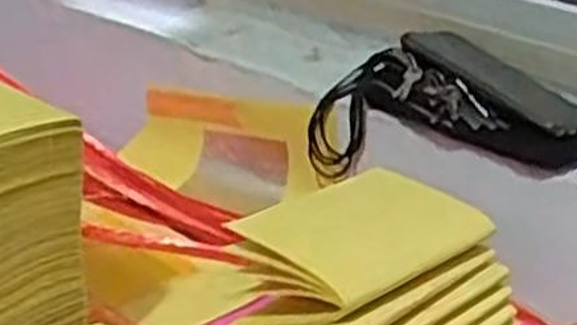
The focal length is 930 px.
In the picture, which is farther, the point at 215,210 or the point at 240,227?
the point at 215,210

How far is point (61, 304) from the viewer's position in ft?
1.991

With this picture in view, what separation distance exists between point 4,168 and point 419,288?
258 mm

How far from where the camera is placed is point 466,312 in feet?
2.014

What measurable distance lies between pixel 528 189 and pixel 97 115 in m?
0.471

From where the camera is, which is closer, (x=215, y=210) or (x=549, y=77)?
(x=549, y=77)

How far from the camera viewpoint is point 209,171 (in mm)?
860

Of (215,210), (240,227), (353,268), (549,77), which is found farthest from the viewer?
(215,210)

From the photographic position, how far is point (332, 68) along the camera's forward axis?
83.6cm

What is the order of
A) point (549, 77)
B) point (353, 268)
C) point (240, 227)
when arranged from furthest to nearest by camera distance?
point (549, 77)
point (240, 227)
point (353, 268)

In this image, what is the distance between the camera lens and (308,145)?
78.8 centimetres

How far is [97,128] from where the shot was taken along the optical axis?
1.027 metres

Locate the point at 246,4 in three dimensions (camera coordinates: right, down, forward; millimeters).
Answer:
(-41, -156, 922)

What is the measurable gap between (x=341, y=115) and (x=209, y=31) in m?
0.207

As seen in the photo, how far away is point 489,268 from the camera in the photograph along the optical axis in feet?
2.090

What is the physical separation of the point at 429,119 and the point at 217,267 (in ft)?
0.694

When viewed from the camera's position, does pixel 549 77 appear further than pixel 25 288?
Yes

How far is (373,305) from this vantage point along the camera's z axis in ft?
1.829

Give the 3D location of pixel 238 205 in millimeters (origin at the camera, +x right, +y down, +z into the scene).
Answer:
(-45, 39, 860)

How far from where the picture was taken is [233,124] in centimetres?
86.5

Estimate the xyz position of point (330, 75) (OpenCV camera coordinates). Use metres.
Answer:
(0.038, -0.077, 0.826)

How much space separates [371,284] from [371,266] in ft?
0.036

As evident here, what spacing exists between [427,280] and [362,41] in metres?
0.323
